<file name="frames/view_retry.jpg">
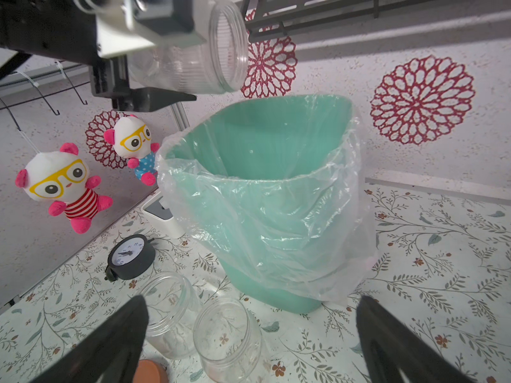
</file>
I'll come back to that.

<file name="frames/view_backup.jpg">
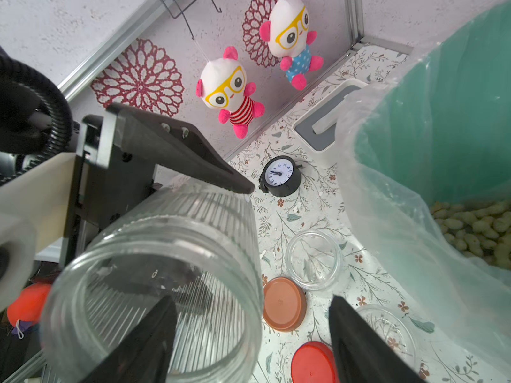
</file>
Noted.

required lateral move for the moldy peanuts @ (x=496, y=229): right
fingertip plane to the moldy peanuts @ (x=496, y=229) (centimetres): 15.3
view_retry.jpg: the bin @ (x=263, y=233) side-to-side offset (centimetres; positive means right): 0.9
